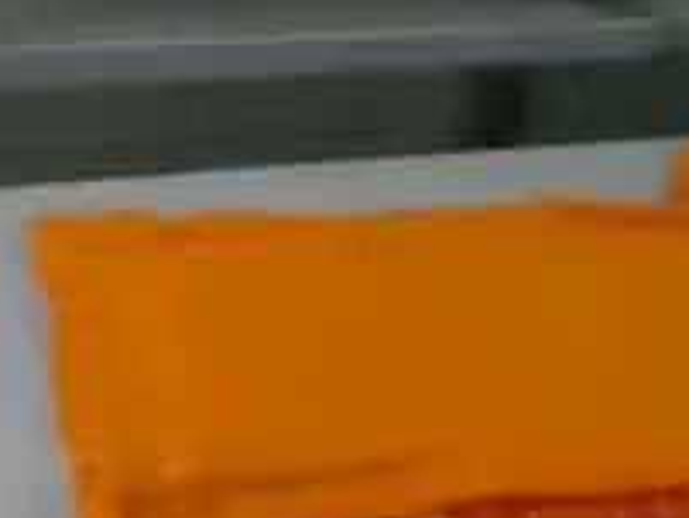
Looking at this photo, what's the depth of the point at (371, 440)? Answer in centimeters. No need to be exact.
Its depth is about 35 cm.

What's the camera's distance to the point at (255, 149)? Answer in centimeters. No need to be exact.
Somewhere near 156 cm.

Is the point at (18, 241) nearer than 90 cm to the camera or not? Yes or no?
Yes.

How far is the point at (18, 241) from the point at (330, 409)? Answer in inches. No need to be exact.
Best guess: 7 in.

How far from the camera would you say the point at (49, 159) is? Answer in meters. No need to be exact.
Roughly 1.45 m from the viewpoint.

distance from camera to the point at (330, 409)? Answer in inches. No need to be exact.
The point at (330, 409) sits about 14 in away.

